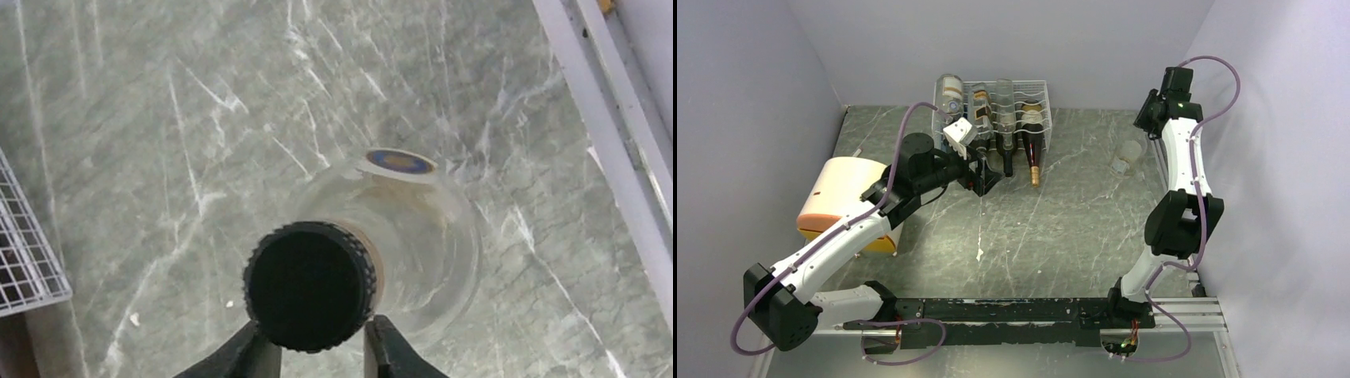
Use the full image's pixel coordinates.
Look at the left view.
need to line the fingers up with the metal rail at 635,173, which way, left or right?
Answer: right
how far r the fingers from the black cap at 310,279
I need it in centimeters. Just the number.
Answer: 3.3
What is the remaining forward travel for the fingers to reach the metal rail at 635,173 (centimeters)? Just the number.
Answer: 18.1
